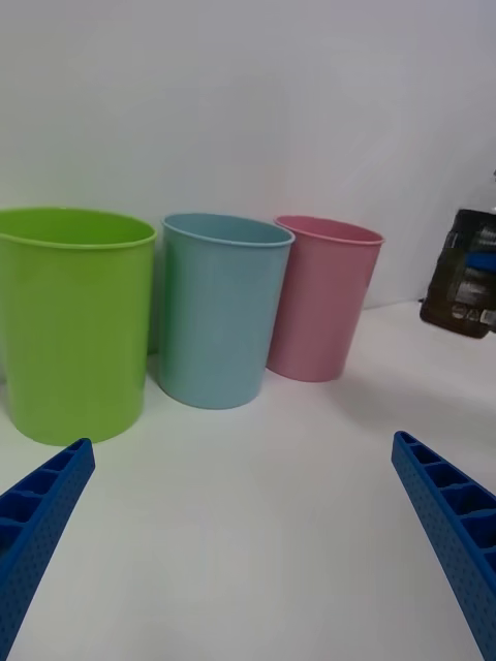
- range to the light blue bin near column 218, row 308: 453 millimeters
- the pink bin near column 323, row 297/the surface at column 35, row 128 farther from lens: the pink bin near column 323, row 297
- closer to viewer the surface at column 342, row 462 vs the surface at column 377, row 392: the surface at column 342, row 462
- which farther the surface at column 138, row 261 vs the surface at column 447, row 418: the surface at column 447, row 418
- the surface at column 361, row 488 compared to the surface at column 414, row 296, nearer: the surface at column 361, row 488
